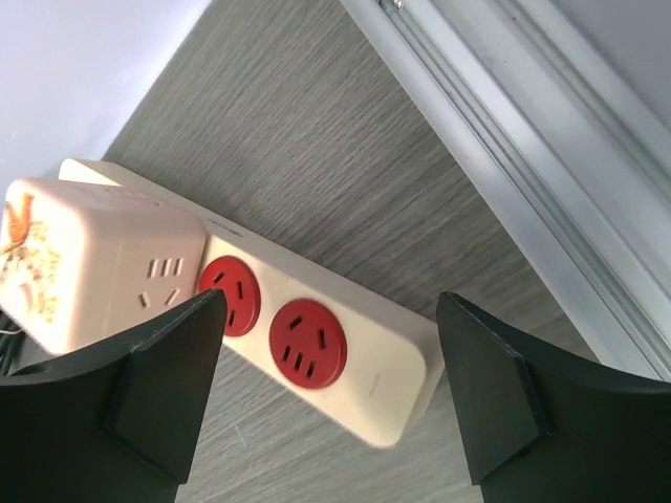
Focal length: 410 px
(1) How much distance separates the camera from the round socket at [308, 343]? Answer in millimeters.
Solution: ~162 mm
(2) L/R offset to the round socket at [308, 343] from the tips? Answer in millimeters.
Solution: left by 8 mm
